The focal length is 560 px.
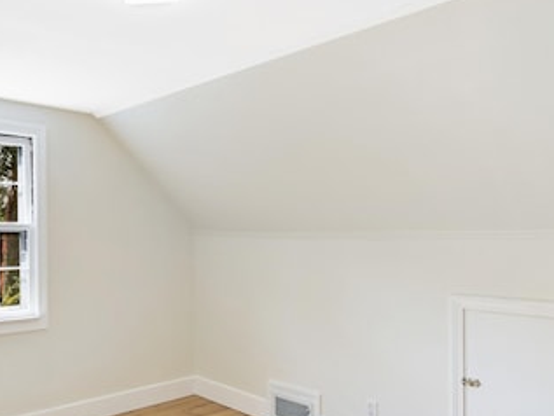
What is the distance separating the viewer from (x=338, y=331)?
12.2ft

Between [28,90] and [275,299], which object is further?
[275,299]

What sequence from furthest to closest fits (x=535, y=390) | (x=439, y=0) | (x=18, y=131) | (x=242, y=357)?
1. (x=242, y=357)
2. (x=18, y=131)
3. (x=535, y=390)
4. (x=439, y=0)

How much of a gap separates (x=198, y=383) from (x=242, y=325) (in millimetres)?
725

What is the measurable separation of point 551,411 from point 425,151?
4.58 feet

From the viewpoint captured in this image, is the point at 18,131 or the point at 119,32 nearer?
the point at 119,32

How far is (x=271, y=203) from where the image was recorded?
381 cm

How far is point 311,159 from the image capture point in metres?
3.28

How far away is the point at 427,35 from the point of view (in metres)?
2.37

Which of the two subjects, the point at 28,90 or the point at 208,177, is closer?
the point at 28,90

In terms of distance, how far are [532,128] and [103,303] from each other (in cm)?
293

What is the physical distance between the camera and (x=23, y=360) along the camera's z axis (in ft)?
11.3

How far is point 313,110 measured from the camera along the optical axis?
2.94 metres

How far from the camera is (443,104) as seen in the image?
261 cm

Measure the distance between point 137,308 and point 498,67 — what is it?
117 inches

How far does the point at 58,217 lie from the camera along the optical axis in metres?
3.74

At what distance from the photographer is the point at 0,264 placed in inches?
137

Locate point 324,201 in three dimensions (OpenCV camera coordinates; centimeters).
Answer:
(27, -3, 354)

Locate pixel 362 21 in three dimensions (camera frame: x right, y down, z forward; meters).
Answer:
(0.33, -0.75, 2.43)

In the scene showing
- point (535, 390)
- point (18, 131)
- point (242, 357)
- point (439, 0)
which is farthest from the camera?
point (242, 357)

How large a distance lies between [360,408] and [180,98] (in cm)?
222

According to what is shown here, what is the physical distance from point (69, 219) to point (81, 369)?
1.10m

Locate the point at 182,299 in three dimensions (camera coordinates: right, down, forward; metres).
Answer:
(-0.80, 0.78, 4.57)
